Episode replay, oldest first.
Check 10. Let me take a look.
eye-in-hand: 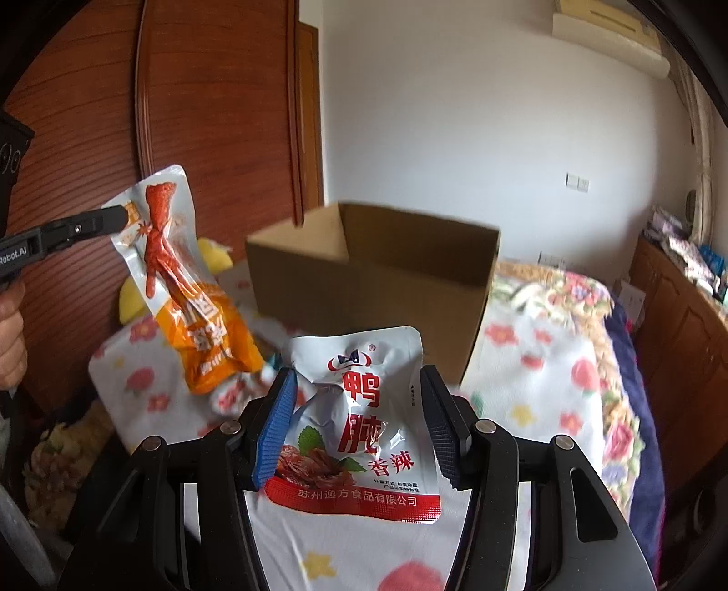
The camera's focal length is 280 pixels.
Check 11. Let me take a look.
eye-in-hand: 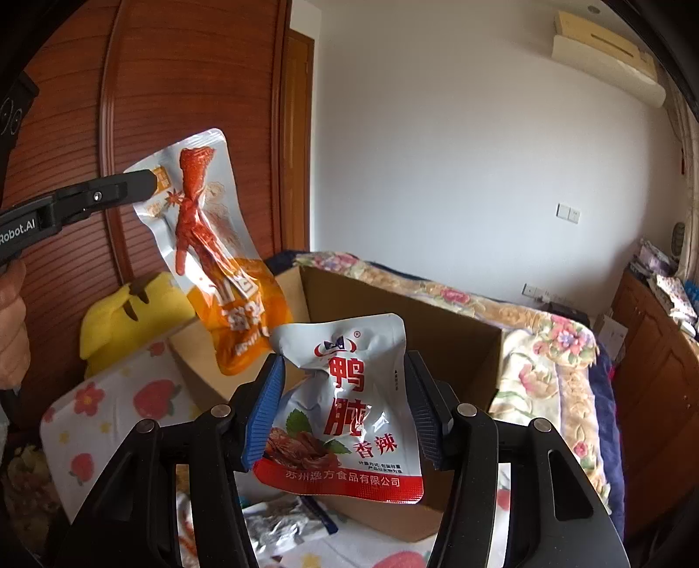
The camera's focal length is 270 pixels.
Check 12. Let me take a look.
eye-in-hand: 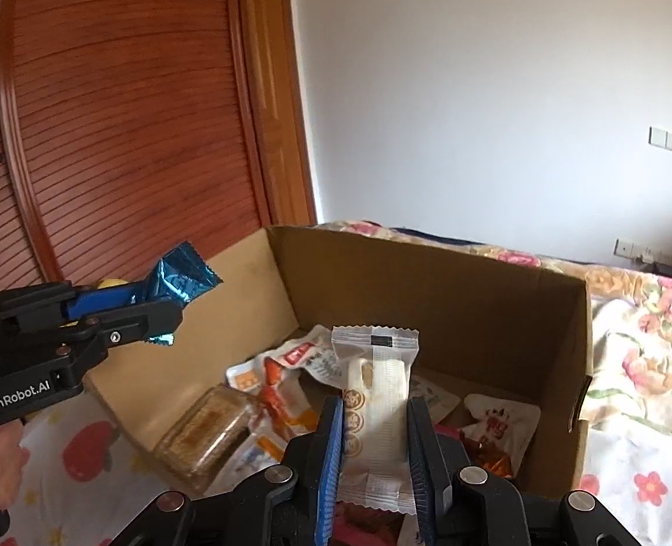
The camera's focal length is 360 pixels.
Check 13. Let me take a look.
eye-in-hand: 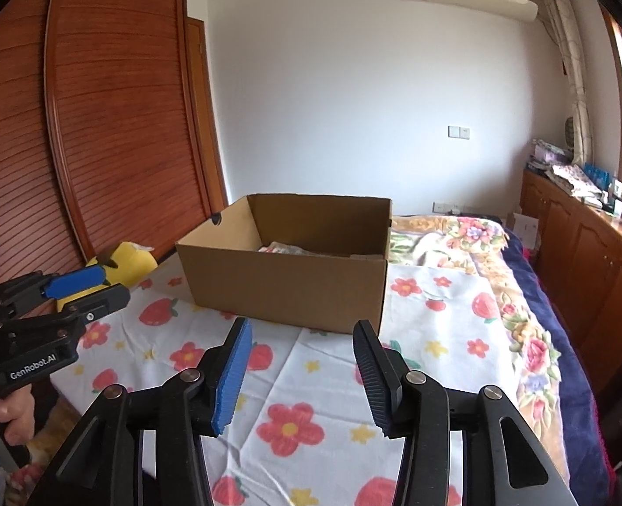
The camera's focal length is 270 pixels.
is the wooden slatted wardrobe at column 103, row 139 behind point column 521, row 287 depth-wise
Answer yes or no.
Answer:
No
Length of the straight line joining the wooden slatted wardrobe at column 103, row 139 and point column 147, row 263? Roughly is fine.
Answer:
0.47 m
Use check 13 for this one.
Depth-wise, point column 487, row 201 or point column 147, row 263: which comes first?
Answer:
Point column 147, row 263
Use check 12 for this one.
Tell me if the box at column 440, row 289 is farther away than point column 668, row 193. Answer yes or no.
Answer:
No
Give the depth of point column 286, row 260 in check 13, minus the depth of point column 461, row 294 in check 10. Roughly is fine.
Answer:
0.09 m
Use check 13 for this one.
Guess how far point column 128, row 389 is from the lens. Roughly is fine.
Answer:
0.27 m
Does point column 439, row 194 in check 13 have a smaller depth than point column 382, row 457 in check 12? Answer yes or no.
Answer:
No
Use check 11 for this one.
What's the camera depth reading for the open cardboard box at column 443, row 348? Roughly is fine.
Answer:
0.33 m
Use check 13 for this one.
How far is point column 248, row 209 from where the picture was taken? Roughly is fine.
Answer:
0.56 m
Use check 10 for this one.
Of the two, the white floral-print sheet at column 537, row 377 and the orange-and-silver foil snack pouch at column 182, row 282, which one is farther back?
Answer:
The white floral-print sheet
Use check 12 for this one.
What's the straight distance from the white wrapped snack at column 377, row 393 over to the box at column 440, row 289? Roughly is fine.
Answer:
0.18 m
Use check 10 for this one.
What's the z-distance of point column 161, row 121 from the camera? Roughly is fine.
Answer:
0.55 m
